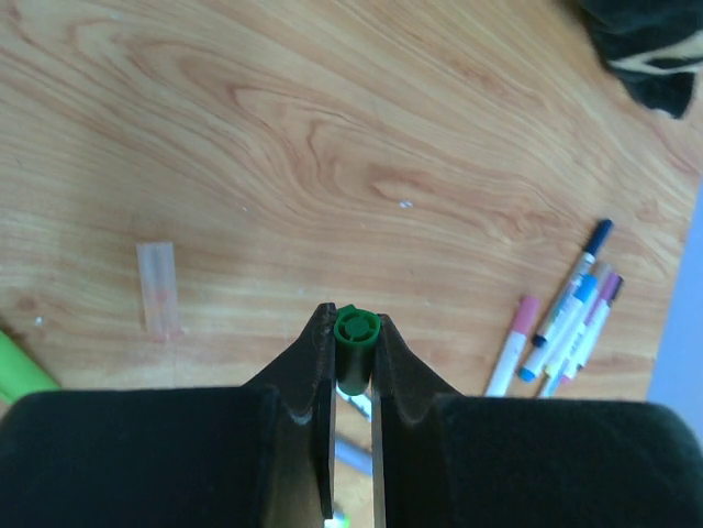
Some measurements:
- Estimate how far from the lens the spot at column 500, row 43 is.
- roughly 27.1 cm
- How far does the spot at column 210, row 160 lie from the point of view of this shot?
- roughly 17.5 cm
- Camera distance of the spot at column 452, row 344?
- roughly 29.5 cm
